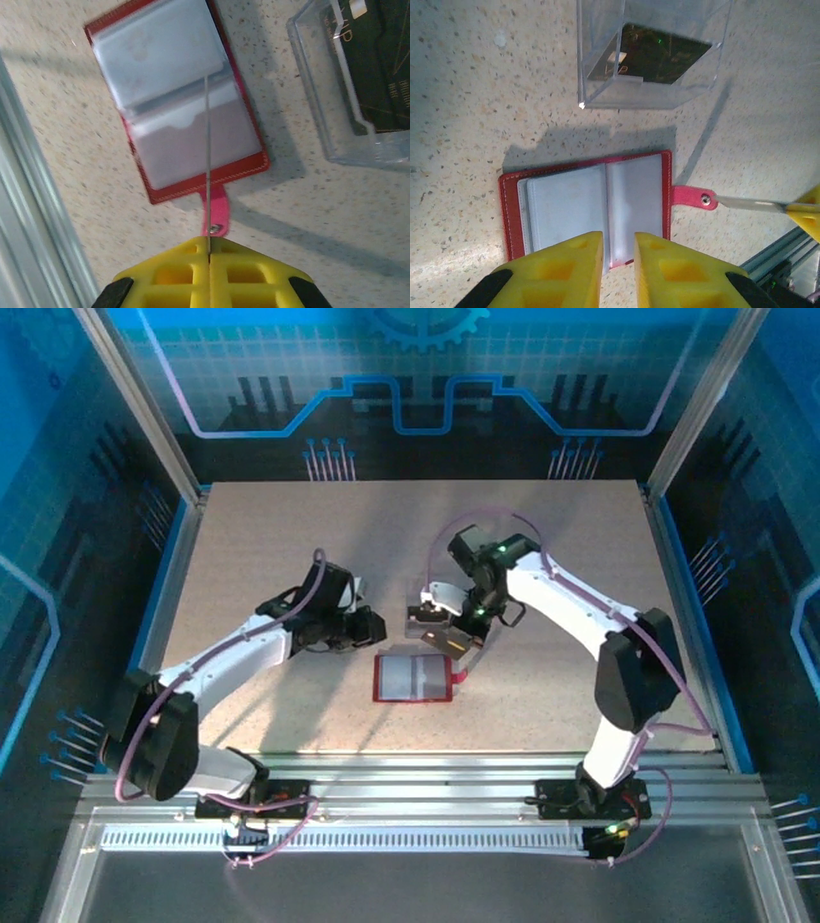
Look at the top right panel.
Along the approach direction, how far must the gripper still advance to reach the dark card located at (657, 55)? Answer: 12.3 cm
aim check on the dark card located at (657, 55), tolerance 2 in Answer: nope
